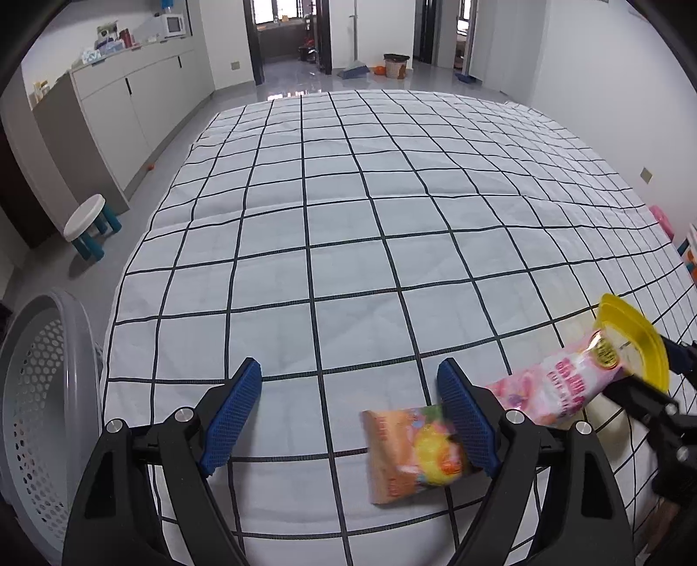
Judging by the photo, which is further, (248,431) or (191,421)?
(248,431)

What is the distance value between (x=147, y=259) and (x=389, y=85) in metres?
2.59

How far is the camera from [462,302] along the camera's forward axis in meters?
0.14

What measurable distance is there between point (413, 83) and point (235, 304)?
2.86 meters

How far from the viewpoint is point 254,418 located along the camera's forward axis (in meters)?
0.11

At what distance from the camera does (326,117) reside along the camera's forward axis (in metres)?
0.29

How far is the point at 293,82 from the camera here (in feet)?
6.75

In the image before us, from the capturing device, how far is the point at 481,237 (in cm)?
16.7

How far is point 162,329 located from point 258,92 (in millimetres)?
2710

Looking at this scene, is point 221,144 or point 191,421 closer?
point 191,421

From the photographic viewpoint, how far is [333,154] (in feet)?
0.74

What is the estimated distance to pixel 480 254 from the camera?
6.24 inches

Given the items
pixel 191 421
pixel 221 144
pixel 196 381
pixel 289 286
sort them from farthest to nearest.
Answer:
pixel 221 144
pixel 289 286
pixel 196 381
pixel 191 421

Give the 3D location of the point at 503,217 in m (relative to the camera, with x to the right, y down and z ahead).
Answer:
(0.121, -0.058, 0.179)

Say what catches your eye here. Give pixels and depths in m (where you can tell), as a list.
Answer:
- bed [349, 217]: 0.177 m
- basket [38, 413]

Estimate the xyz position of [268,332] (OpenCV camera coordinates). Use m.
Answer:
(-0.041, 0.021, 0.131)

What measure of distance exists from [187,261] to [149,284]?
3.3 cm

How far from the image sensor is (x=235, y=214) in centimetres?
18.2
